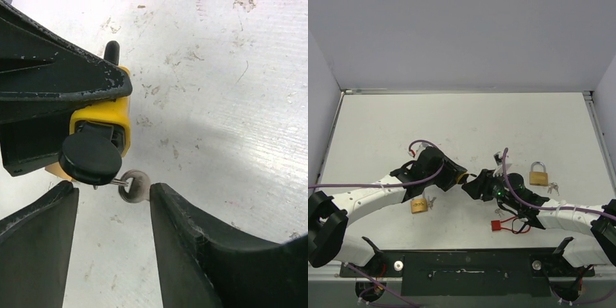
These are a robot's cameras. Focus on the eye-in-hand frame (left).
Q: Say how far the tool tip is from the black-headed key at 90,157. Report lengths in inches.
A: From the end effector fingertips to the black-headed key at 90,157 it is 2.0 in.
